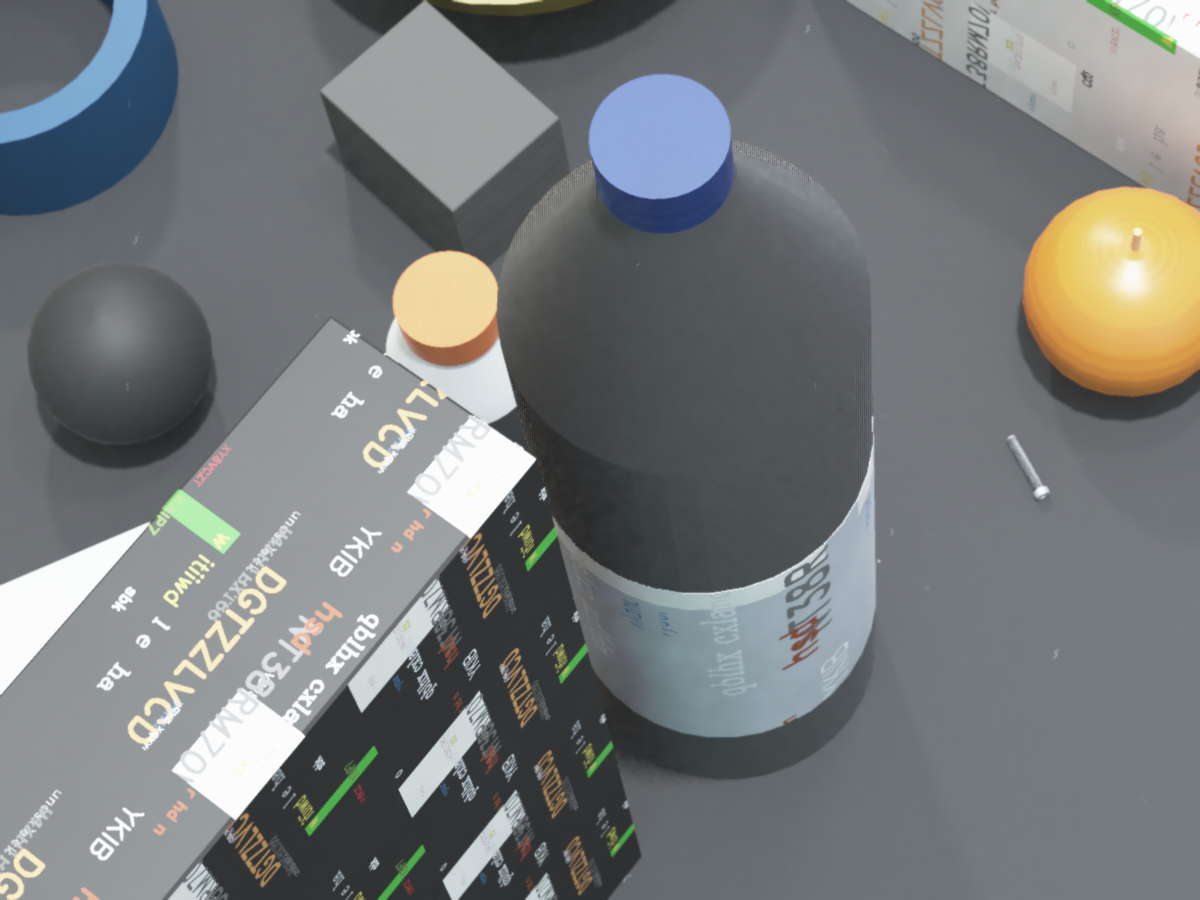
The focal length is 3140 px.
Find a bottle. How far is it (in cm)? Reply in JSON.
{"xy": [702, 431], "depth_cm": 70.9}
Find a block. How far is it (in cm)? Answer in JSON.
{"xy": [445, 135], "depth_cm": 97.0}
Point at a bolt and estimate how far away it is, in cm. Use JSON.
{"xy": [1028, 469], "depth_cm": 95.7}
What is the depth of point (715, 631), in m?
0.813
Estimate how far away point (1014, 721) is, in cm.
92.9
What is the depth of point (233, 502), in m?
0.652
